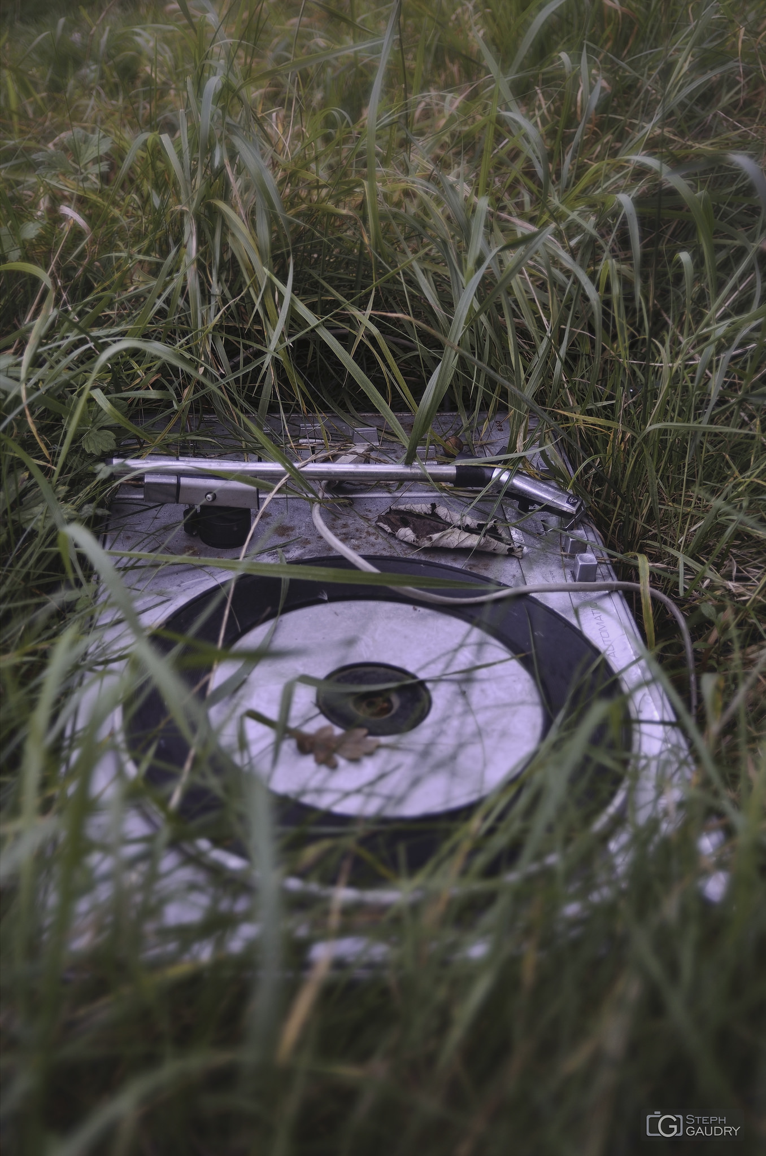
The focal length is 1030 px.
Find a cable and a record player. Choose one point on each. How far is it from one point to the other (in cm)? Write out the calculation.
Cable: at (516, 593), depth: about 60.7 cm
Record player: at (371, 645), depth: about 61.2 cm
Gap across the image: about 9.1 cm
Depth gap = 61.2 - 60.7 = 0.5 cm
Distance = sqrt(gap across the image^2 + depth gap^2) = sqrt(9.1^2 + 0.5^2) = 9.1 cm
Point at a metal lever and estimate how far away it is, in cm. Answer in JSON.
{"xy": [237, 491], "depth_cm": 67.3}
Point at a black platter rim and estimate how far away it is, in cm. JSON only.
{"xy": [303, 593], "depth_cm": 64.1}
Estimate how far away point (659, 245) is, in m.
0.920
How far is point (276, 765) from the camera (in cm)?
53.0
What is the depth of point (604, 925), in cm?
42.6
